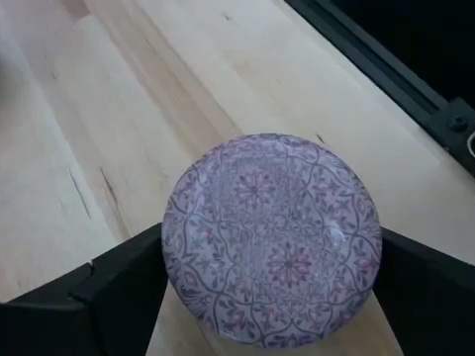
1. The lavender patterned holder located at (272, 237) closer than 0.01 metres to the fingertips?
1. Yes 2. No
2
